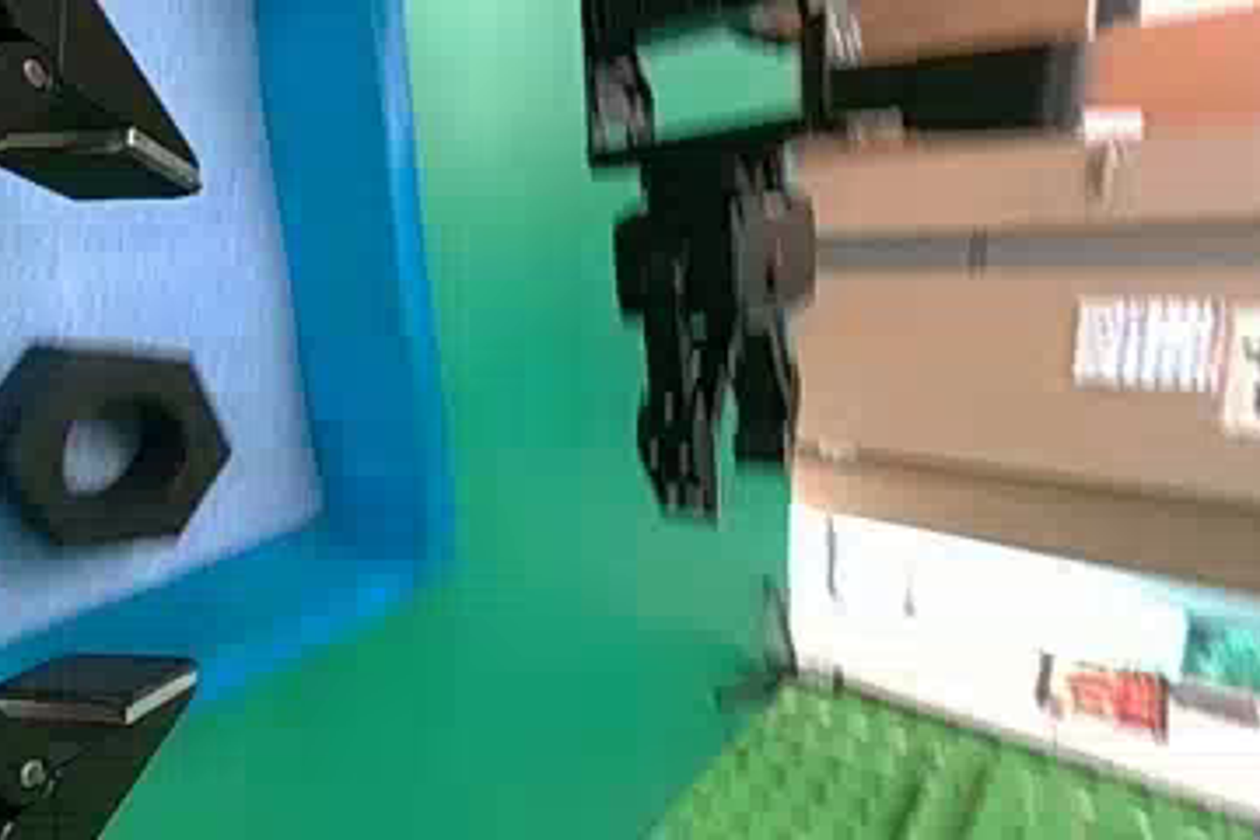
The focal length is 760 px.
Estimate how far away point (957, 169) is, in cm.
213.2
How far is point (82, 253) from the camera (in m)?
0.343
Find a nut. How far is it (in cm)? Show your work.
Location: (155, 502)
Edge pixels: (89, 548), (102, 349)
Size in the image = sqrt((102 - 89)^2 + (548 - 349)^2) = 199 px
True size ≈ 9.0 cm
Depth = focal length * true size / size in the image = 760 * 9.0 / 199 = 34.4 cm
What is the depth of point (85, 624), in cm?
34.9
